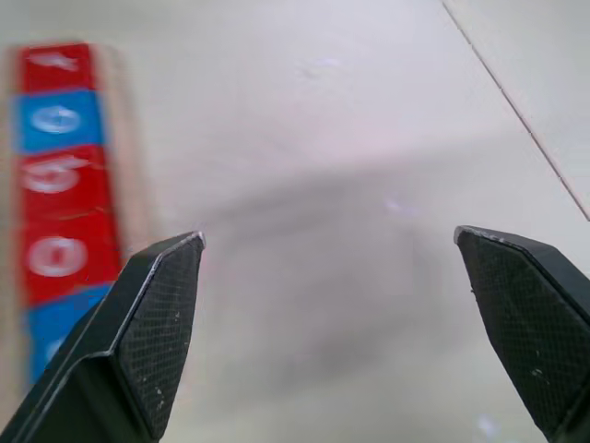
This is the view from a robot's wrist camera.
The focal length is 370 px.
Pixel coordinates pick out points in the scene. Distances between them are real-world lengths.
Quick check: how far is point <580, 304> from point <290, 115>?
0.138 m
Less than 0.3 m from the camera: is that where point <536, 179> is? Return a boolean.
true
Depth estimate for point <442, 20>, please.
0.223 m
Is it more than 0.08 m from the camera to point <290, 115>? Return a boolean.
true
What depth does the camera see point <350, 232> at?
0.146 m
